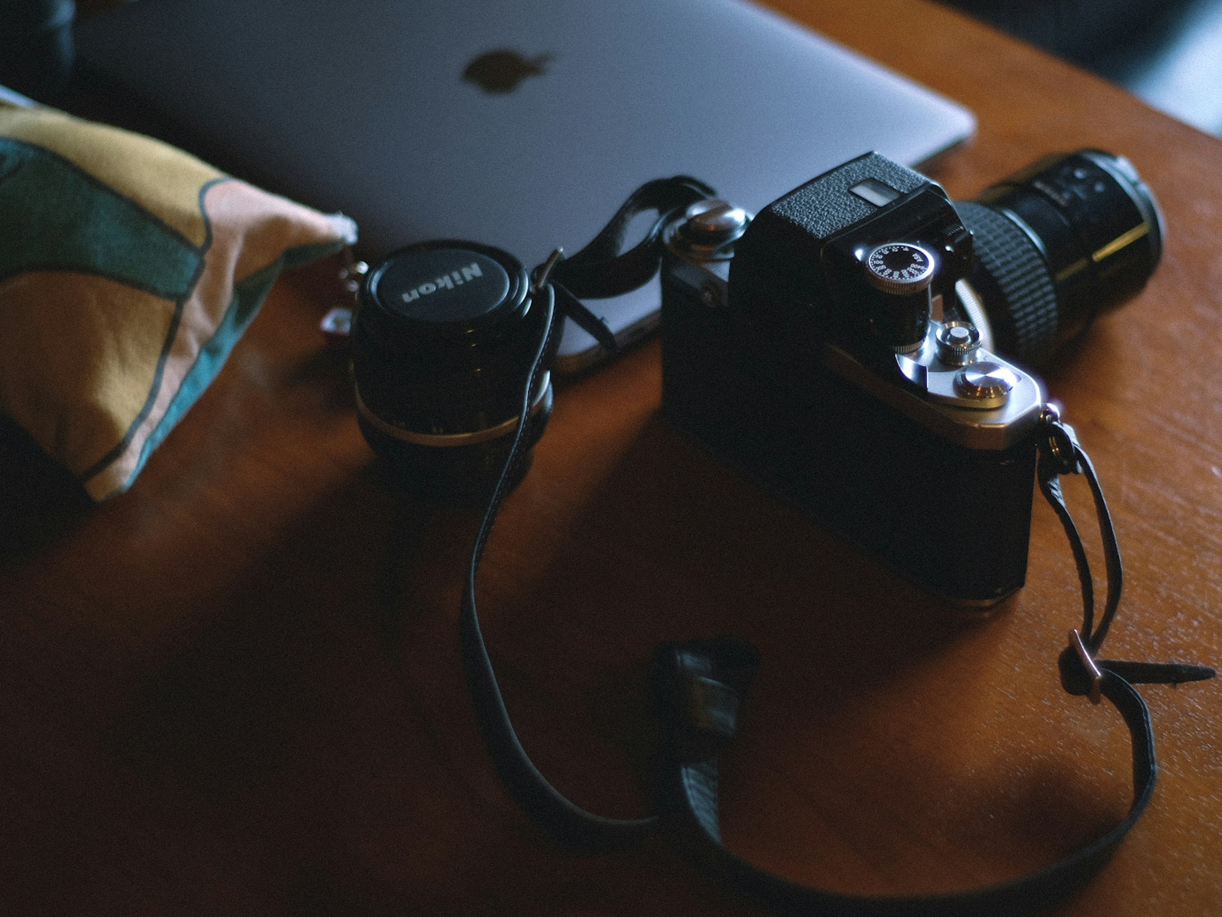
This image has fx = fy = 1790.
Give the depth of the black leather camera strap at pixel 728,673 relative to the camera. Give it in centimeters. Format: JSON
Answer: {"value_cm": 58.0}
